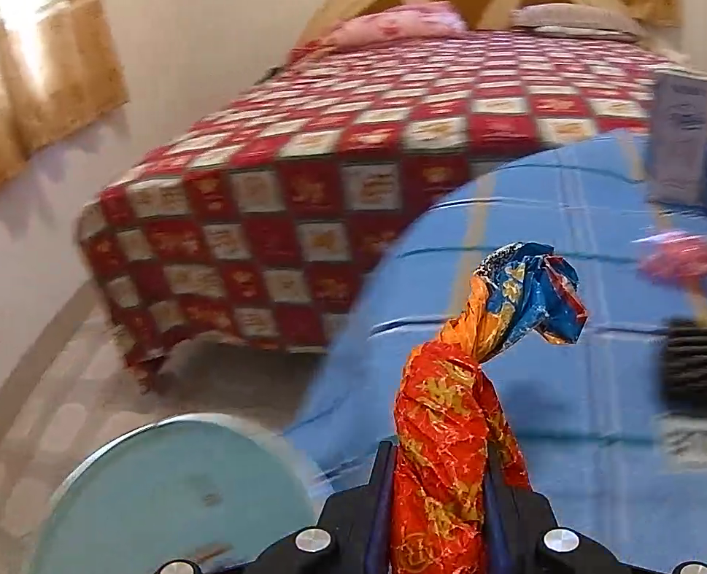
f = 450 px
The estimated depth of the crumpled orange-and-blue wrapper at (446, 457) from the camera is 95 millimetres.
From the viewpoint of this photo, point (298, 370) is 1125 millimetres away.
Measured from the camera, point (404, 244) is 346 millimetres away.
Checking point (433, 348) against point (299, 37), the one with less depth is point (433, 348).
Point (105, 62) and point (342, 206) differ in depth, and the closer of them is point (342, 206).
Point (155, 173) appears at a camera distance of 806 millimetres.
